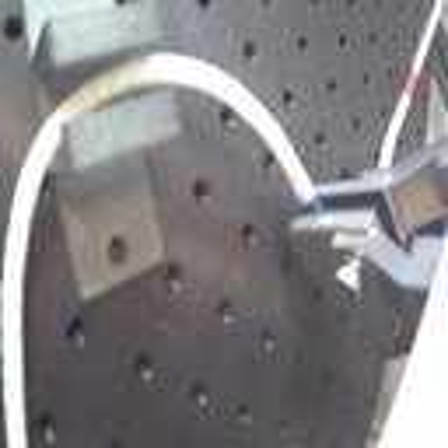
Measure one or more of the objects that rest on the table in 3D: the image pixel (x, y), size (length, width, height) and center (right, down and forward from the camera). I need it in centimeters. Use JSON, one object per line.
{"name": "gray metal bracket", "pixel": [103, 187], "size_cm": [3.5, 2.8, 2.7], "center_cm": [-2.7, -0.4, 9.3]}

